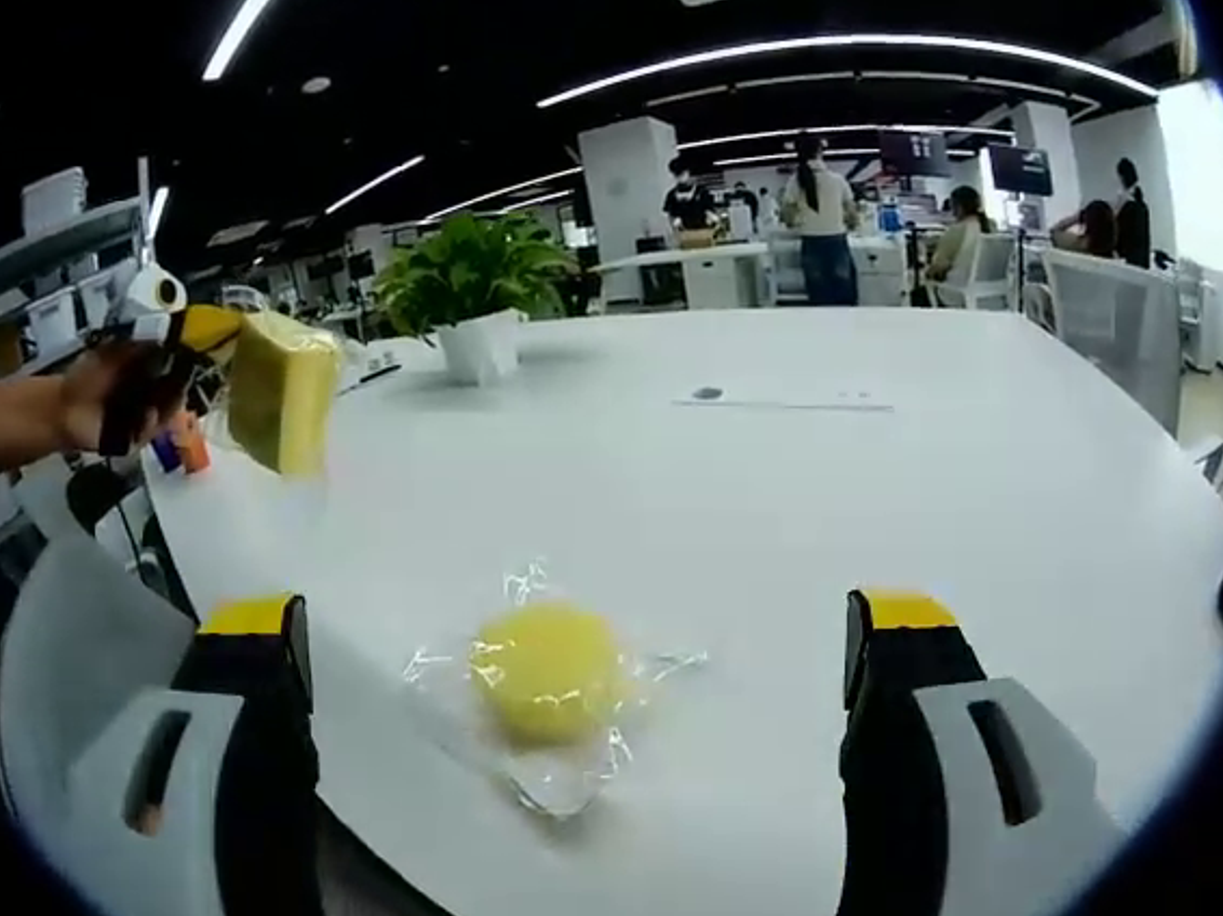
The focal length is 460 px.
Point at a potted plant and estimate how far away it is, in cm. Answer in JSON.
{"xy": [463, 284], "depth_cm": 76.3}
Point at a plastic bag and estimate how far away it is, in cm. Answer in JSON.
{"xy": [286, 392], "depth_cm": 21.7}
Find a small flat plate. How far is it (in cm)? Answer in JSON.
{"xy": [778, 400], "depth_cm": 55.3}
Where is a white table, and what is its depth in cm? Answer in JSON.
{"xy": [921, 497], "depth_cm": 30.2}
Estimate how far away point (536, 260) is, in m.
0.831
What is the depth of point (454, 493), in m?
0.477
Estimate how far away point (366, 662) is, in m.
0.256
